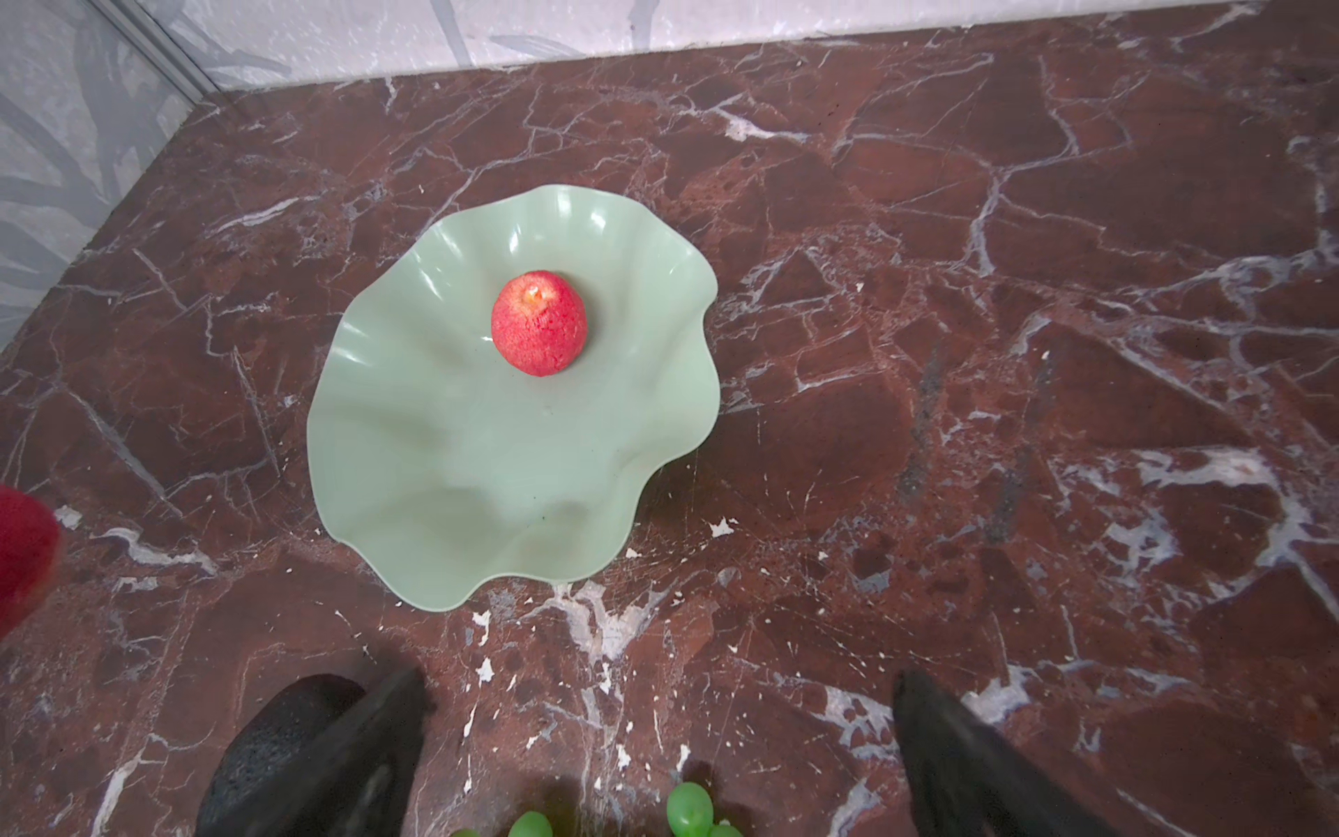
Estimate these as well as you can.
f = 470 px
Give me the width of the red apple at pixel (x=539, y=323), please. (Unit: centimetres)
5.6 cm.
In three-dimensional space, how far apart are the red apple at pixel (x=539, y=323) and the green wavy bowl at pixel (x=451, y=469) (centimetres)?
10.2 cm.
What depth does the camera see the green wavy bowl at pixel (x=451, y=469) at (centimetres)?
29.0 cm.
